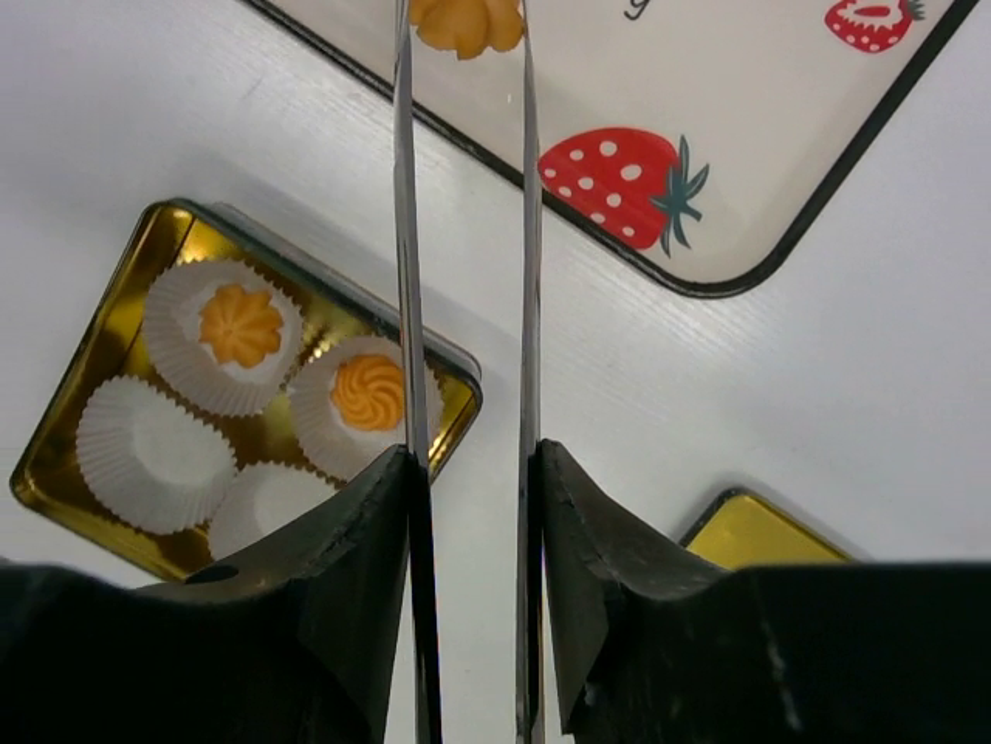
Relative to the cookie, is the camera's pointing error a rightward one?
yes
Which side of centre, left or right, is the only one the cookie is absent from?
right
